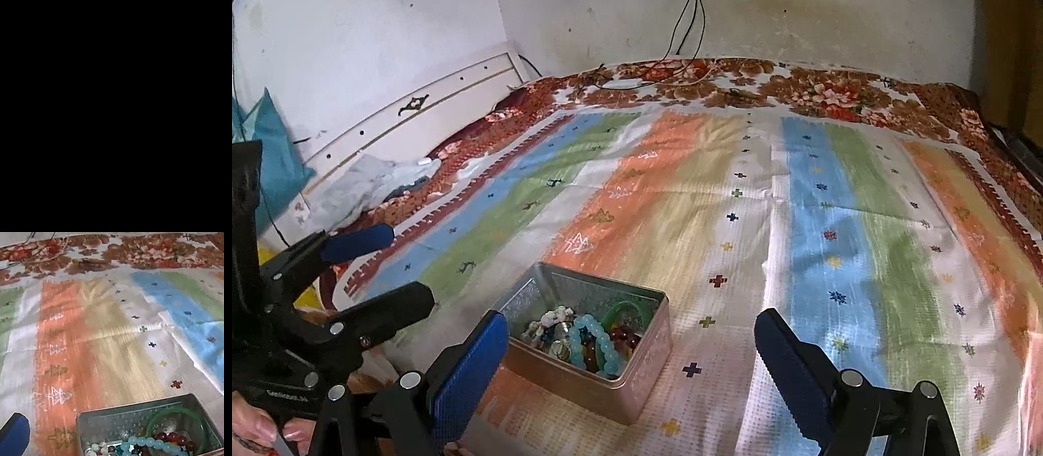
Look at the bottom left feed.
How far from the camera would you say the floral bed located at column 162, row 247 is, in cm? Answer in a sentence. The camera sees the floral bed located at column 162, row 247 at a depth of 107.9 cm.
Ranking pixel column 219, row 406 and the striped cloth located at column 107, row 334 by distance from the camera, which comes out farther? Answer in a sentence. Between pixel column 219, row 406 and the striped cloth located at column 107, row 334, the one lying at greater depth is the striped cloth located at column 107, row 334.
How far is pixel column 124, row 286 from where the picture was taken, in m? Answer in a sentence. Pixel column 124, row 286 appears at a camera distance of 0.753 m.
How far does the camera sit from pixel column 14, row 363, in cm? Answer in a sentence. The range from the camera to pixel column 14, row 363 is 44.6 cm.
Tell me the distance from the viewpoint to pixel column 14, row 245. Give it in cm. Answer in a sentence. From the viewpoint of this photo, pixel column 14, row 245 is 106.4 cm away.
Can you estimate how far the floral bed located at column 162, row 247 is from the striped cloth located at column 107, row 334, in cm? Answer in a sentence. The 3D distance between the striped cloth located at column 107, row 334 and the floral bed located at column 162, row 247 comes to 75.2 cm.
